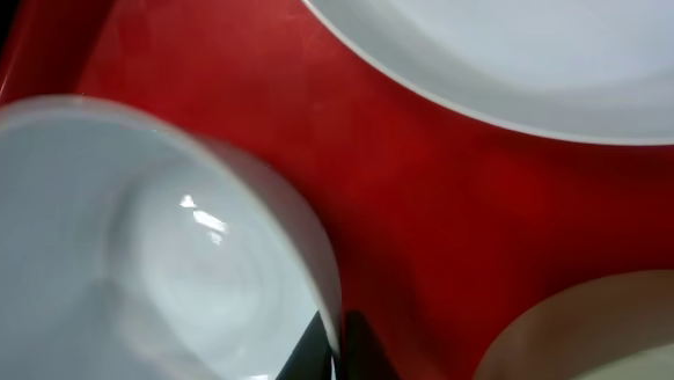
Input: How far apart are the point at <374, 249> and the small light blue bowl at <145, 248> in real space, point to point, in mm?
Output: They're about 80 mm apart.
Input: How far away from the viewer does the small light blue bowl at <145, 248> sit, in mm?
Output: Depth: 131 mm.
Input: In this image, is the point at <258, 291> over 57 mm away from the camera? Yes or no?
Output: yes
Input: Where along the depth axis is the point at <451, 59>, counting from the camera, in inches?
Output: I'd say 3.8 in.
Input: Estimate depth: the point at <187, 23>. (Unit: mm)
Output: Looks like 119 mm.
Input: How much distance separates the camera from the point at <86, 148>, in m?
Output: That's 0.113 m.
